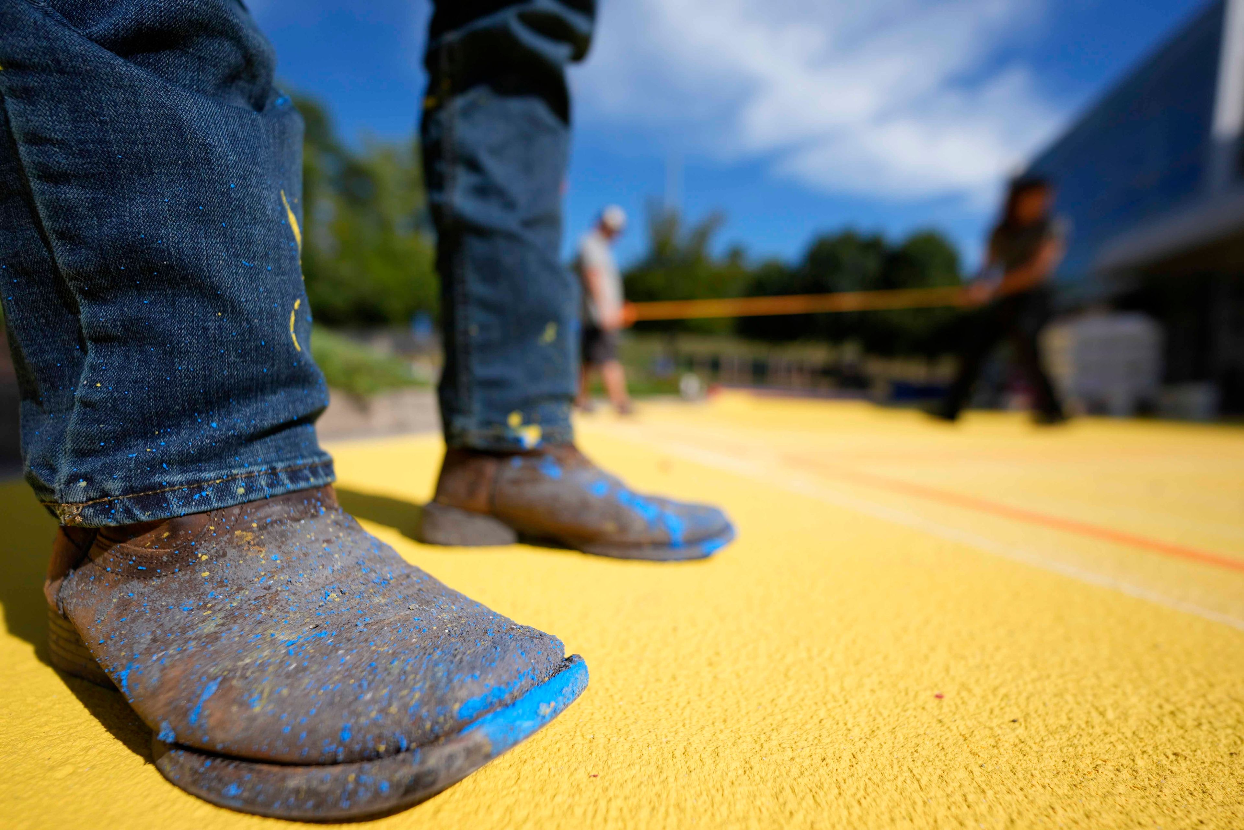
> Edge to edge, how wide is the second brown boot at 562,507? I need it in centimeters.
roughly 10.1 cm
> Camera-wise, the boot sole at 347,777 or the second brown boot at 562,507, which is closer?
the boot sole
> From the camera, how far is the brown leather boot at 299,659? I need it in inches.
roughly 13.9 in
